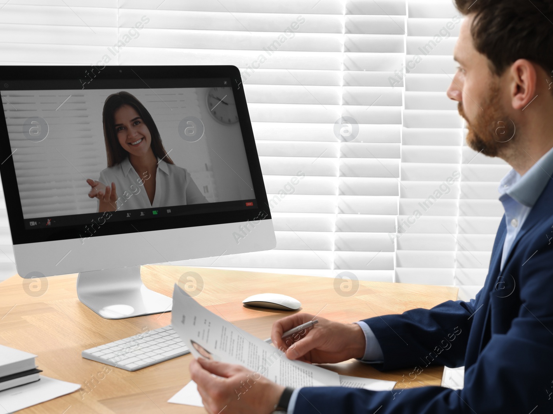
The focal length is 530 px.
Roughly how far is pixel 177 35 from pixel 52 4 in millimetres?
469

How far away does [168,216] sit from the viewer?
127cm

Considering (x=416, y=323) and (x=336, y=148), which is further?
(x=336, y=148)

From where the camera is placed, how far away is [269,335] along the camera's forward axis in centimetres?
110

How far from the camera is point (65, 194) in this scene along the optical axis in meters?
1.16

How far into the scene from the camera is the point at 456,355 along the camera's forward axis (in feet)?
3.41

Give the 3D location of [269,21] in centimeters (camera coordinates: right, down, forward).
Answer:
(-3, -70, 198)

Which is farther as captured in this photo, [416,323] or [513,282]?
[416,323]

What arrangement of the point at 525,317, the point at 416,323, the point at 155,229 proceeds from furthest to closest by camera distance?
the point at 155,229, the point at 416,323, the point at 525,317

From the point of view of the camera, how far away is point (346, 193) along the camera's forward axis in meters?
2.06

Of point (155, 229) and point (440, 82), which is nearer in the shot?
point (155, 229)

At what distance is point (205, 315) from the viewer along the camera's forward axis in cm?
87

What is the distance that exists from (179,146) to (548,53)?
0.82 m

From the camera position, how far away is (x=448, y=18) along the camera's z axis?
1979mm

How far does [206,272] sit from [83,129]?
63 centimetres

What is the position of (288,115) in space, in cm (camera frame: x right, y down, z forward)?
(5, -35, 202)

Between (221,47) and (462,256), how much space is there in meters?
1.23

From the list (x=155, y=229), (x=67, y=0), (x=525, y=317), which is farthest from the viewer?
(x=67, y=0)

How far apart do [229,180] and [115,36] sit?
0.97 meters

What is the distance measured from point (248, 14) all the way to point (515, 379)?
1679 mm

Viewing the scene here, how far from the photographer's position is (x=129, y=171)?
1232 mm

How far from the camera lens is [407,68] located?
6.55ft

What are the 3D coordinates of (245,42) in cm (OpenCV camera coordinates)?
(-12, -62, 199)
